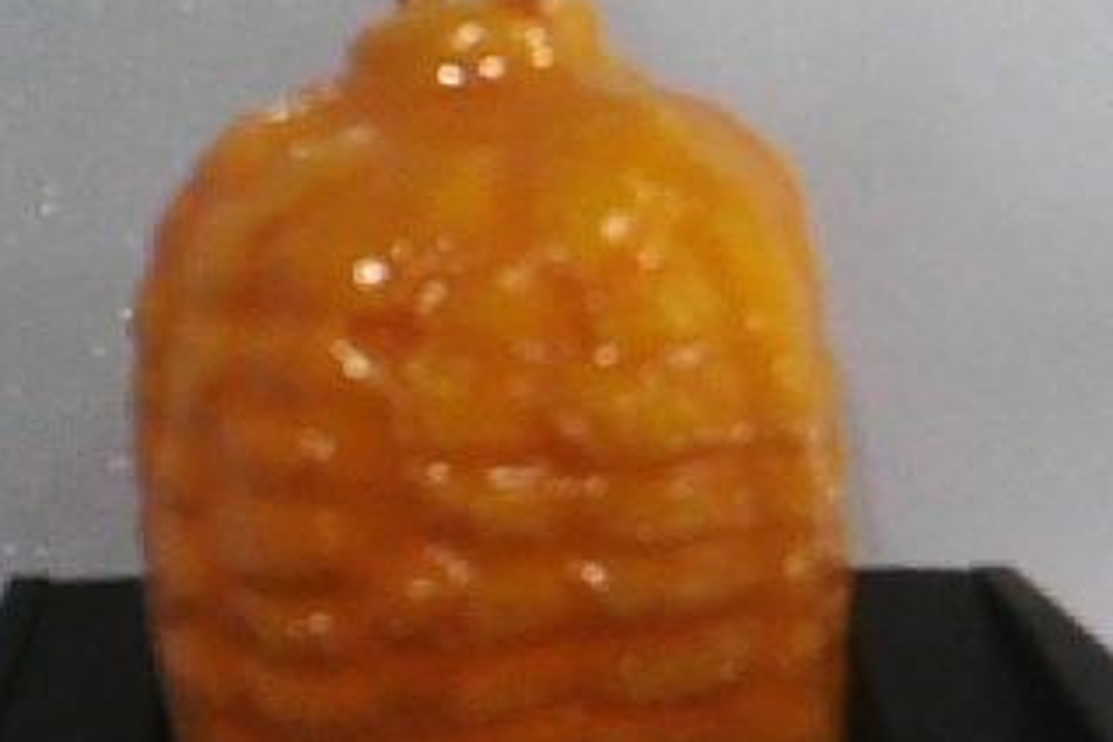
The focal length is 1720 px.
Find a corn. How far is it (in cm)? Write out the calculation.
Pixel: (491, 411)
Edges: (148, 551), (841, 551)
Span in the image = 841 - 148 = 693 px
Actual span ≈ 3.9 cm
Distance = focal length × actual span / span in the image = 1720 × 3.9 / 693 = 9.7 cm
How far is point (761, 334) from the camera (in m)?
0.09
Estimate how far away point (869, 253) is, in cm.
13.6
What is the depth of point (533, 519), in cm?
8.9
